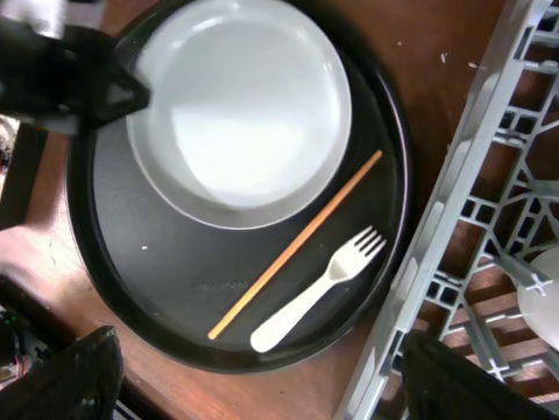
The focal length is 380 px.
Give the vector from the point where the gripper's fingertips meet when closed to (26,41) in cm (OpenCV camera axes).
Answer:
(-13.9, -13.1, 11.1)

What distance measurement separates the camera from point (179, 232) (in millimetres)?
386

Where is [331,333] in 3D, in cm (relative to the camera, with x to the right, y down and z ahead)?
(4.4, 10.7, 33.2)

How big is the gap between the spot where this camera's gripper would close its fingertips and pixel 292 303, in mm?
255

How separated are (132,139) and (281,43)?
0.155 metres

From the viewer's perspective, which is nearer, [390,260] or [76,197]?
[390,260]

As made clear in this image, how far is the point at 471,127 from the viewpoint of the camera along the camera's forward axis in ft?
0.801

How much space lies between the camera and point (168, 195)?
0.351 meters

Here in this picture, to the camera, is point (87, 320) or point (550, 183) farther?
point (87, 320)

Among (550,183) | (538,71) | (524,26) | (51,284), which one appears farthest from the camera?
(51,284)

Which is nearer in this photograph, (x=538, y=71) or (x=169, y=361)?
(x=538, y=71)

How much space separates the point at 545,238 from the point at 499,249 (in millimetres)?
30

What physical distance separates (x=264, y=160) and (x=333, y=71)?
0.095m

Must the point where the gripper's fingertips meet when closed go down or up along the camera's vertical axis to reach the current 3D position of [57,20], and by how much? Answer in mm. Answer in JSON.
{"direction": "up", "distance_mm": 153}

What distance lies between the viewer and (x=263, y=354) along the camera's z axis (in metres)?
0.357

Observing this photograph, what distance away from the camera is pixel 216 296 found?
37.7 cm

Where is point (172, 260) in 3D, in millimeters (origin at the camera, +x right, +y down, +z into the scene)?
(-112, 53, 391)

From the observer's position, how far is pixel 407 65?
312mm

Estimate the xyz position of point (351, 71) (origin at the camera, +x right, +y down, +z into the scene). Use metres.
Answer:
(0.060, -0.116, 0.321)

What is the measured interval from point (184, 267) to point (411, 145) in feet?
0.805

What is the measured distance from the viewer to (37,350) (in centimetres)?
43.7

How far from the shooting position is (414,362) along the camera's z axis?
0.294 feet

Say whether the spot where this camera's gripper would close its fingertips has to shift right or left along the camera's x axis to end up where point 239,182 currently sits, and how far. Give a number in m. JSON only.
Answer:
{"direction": "left", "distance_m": 0.032}

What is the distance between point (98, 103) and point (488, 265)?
295 millimetres

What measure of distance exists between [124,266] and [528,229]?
37.9 cm

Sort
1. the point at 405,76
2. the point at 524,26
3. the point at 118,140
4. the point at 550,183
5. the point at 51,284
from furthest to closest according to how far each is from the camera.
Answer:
the point at 51,284, the point at 118,140, the point at 405,76, the point at 550,183, the point at 524,26

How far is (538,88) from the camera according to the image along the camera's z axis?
277 millimetres
